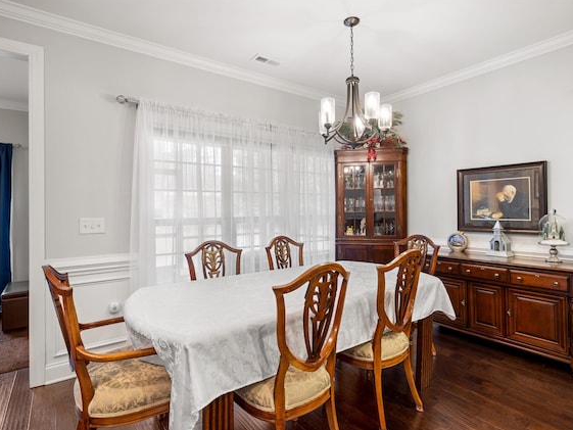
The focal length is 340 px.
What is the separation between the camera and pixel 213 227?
3475 mm

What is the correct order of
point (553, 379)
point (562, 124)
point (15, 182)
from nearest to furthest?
point (553, 379)
point (562, 124)
point (15, 182)

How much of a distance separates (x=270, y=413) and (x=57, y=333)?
2.15 meters

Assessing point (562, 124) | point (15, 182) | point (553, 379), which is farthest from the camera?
point (15, 182)

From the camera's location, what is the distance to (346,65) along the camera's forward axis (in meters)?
3.56

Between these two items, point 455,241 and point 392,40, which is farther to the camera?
point 455,241

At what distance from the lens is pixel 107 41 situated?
2950 mm

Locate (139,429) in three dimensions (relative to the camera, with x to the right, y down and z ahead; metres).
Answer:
(-0.90, 1.31, 2.08)

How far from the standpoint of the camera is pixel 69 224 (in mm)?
2808

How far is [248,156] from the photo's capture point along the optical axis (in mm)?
3701

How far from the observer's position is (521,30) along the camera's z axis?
2.83m

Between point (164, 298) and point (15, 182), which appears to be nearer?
point (164, 298)

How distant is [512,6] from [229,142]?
2684 mm

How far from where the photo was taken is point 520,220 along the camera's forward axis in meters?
3.25

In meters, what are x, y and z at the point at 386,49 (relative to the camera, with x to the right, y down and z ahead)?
(0.96, -1.58, 3.18)

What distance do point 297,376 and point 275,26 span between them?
8.66 ft

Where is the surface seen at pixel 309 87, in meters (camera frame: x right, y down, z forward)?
(0.30, -1.59, 4.18)

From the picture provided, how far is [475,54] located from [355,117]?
1.76 m

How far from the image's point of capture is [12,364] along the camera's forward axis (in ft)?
9.90

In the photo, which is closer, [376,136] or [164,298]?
[164,298]

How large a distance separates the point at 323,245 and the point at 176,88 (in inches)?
97.8

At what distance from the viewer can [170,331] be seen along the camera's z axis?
4.89ft

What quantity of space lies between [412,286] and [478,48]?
256cm
